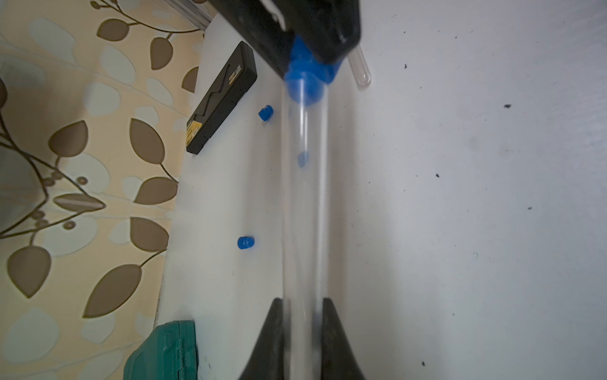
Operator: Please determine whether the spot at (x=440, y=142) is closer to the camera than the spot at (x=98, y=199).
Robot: Yes.
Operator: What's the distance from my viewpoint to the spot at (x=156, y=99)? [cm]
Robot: 58 cm.
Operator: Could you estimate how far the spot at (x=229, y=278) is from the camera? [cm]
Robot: 31 cm.
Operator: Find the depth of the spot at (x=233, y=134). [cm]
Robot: 40 cm.
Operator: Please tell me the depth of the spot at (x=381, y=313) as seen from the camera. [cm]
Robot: 17 cm.
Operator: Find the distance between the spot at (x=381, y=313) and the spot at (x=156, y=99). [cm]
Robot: 70 cm.
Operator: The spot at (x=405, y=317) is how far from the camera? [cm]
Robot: 16 cm.
